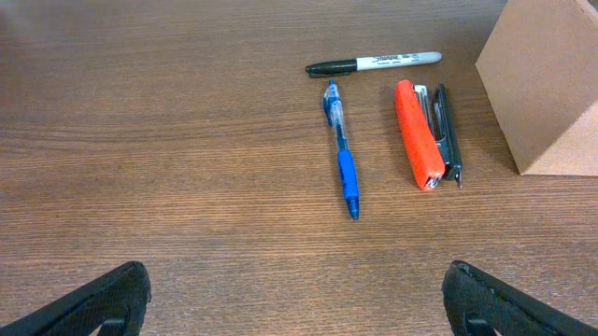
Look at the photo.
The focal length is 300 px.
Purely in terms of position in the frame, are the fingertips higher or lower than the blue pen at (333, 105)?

In the frame, the fingertips appear lower than the blue pen at (333, 105).

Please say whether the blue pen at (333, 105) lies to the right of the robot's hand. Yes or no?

Yes

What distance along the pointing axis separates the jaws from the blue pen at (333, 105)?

7.8 in or so.

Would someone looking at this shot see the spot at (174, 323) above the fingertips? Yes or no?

No.

